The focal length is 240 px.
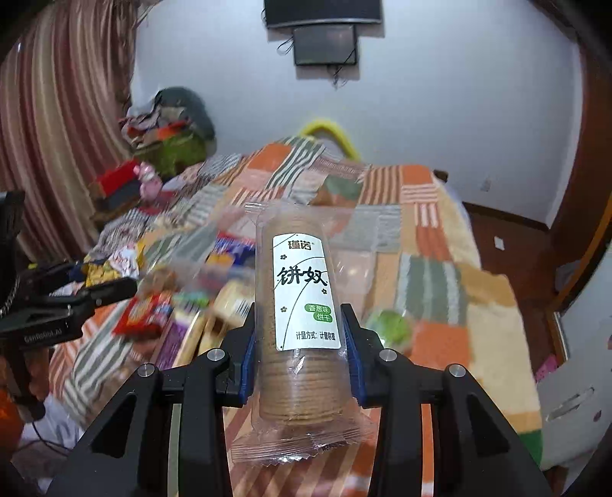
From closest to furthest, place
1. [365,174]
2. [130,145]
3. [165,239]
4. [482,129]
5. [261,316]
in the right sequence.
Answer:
[261,316], [165,239], [365,174], [482,129], [130,145]

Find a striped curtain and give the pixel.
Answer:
(57, 114)

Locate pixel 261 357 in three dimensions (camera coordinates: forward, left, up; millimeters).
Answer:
(90, 16, -42)

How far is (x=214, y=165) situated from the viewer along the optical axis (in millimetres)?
1085

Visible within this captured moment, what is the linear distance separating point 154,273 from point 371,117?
1.509 m

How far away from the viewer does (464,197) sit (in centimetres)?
143.5

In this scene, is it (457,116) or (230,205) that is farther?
(457,116)

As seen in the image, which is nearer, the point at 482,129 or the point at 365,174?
the point at 365,174

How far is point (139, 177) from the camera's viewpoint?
92.6 centimetres

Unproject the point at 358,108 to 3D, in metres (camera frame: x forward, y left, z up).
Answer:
(1.279, -0.383, 0.941)

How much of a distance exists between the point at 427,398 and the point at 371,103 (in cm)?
159.9

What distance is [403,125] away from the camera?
126.9 cm

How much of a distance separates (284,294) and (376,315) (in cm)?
15.8

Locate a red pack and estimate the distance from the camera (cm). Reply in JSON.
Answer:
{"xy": [143, 315], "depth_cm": 27.7}

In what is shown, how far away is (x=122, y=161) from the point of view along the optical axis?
1348 mm

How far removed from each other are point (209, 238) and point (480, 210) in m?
1.897

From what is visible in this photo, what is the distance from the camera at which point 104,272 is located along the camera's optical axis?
15.0cm

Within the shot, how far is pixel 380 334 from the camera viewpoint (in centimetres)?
20.8

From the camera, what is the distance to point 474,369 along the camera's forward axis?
0.586ft
